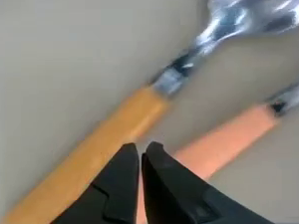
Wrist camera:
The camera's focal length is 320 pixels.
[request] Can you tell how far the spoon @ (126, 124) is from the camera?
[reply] 0.140 m
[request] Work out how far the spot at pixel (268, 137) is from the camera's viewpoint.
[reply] 0.143 m
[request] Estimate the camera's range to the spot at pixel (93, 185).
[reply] 0.074 m
